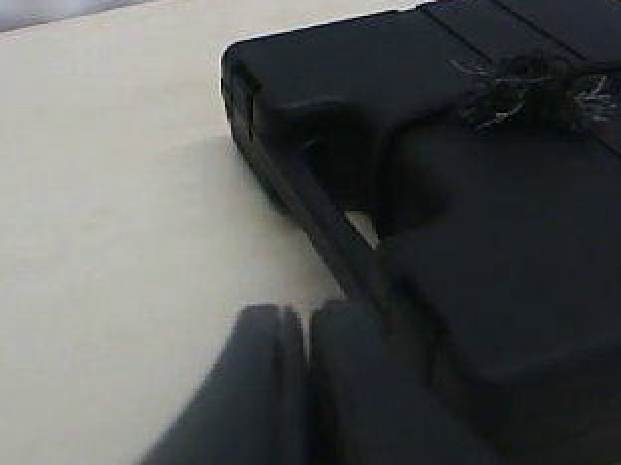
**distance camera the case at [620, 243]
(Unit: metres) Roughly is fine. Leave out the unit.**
0.34

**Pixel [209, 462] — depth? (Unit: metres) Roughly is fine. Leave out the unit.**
0.08

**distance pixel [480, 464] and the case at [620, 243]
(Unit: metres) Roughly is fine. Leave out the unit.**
0.27

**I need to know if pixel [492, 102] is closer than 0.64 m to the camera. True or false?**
true

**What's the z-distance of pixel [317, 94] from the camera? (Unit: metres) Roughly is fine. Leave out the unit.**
0.44

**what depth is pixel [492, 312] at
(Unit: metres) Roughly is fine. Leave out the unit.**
0.31

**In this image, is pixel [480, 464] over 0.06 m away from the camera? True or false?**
true

